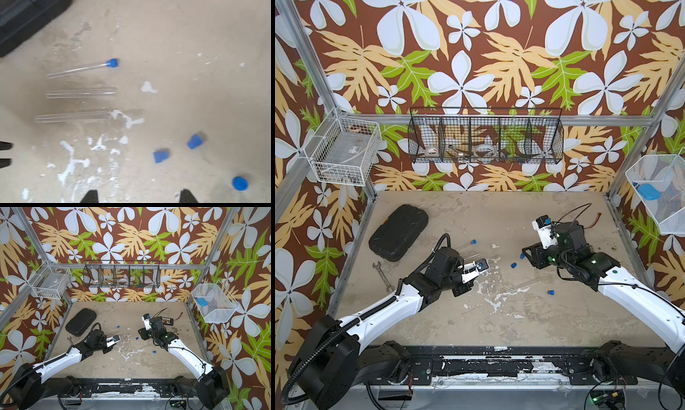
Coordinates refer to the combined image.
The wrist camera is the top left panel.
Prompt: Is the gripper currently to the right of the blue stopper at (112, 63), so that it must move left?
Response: yes

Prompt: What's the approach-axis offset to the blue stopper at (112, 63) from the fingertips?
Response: about 27.9 cm

